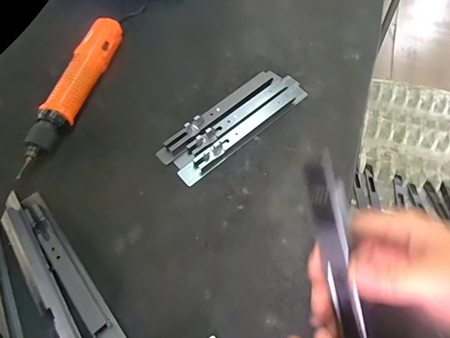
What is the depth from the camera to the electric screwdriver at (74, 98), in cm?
44.8
